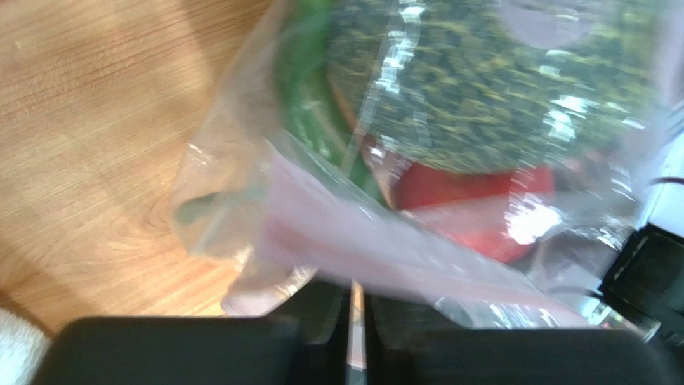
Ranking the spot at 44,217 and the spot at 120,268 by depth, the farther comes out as the spot at 120,268.
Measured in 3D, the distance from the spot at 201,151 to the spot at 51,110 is 5.2 cm.
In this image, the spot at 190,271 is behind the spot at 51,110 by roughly 6.5 cm.
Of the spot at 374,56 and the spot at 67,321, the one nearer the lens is the spot at 374,56.
